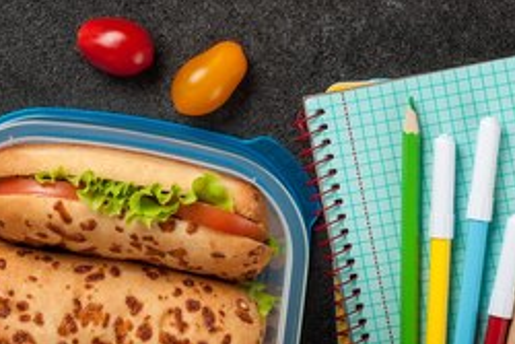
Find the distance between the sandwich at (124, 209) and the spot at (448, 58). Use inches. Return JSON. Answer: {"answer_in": 6.5}
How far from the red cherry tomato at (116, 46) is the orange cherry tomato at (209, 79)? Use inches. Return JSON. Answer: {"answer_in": 1.7}
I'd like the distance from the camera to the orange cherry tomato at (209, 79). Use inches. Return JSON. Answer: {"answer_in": 35.2}
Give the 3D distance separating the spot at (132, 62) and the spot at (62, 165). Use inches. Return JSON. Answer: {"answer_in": 3.0}
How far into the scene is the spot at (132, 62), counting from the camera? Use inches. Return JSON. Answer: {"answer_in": 35.5}
